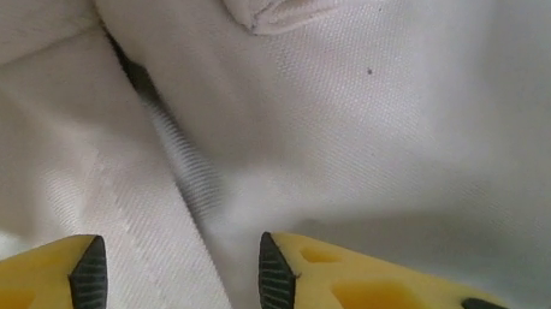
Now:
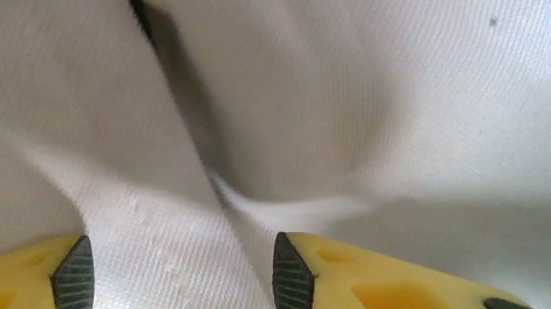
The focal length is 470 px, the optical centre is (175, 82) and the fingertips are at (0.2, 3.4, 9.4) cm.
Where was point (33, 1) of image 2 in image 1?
[49, 62]
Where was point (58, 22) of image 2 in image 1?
[67, 76]
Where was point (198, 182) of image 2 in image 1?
[173, 197]
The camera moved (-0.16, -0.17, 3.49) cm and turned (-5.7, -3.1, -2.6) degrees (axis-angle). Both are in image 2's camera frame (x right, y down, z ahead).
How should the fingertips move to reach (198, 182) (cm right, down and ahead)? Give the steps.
Same point in image 1: (173, 197)
Lens distortion: small
With the camera's turn undone = (173, 197) rotated by (5.7, 3.1, 2.6) degrees = (194, 149)
Disparity in y = 149 − 182 = -33 px
Pixels from centre = 149 − 82 = 67 px
Depth = (focal length × move down − pixels from centre × move ahead) / disparity = (470 × (-0.17) − 67 × 3.49) / (-33) = (-79.9 − 233.83) / (-33) = -313.73 / (-33) = 9.5 cm
Right of the camera = (x − centre x) × depth / focal length = (198 − 175) × 9.5 / 470 = 0.5 cm
Down from the camera = (y − centre y) × depth / focal length = (182 − 82) × 9.5 / 470 = 2.0 cm
Offset = (right, down, depth) − fingertips = (0.5, 2.0, 9.5) − (0.2, 3.4, 9.4) = (0.3, -1.4, 0.1) cm
Between the fingers? maybe
